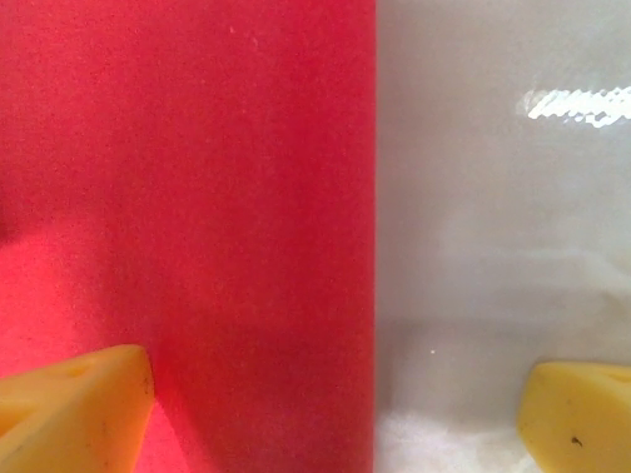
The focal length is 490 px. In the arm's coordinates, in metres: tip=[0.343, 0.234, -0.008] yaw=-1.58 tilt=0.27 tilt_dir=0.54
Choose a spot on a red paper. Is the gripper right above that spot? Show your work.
Red paper: at (169, 128)
Where the gripper would land: (349, 368)
Error right in the picture: about -0.024 m
Error up in the picture: about 0.048 m
Picture right, in the arm's axes = (cos(yaw), sin(yaw)) = (cos(-1.58), sin(-1.58)) = (-0.009, -1.000)
Picture up, in the arm's axes = (-sin(yaw), cos(yaw)) = (1.000, -0.009)
Move = error right * picture right + error up * picture up = -0.024 * (-0.009, -1.000) + 0.048 * (1.000, -0.009) = (0.048, 0.024) m
Goal = tip + move = (0.343, 0.234) + (0.048, 0.024) = (0.391, 0.258) m
Distance to move = sqrt(0.048^2 + 0.024^2) = 0.054 m
Lined up (within 0.02 m)? 0.054 >= 0.02, so no
